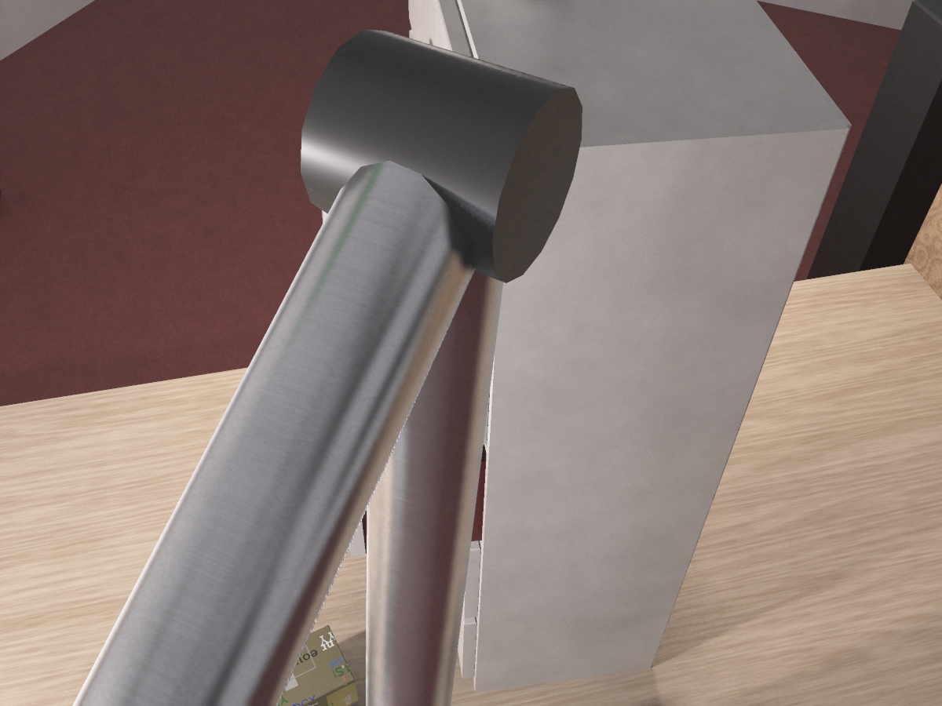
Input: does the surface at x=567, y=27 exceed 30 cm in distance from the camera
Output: Yes
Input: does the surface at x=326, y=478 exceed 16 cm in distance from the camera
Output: Yes
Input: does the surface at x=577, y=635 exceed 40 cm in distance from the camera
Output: Yes
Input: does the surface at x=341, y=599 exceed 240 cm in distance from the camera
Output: No
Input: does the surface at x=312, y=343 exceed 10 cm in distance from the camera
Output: Yes
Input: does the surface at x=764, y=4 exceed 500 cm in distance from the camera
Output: No
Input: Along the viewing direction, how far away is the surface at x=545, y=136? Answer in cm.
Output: 30.9
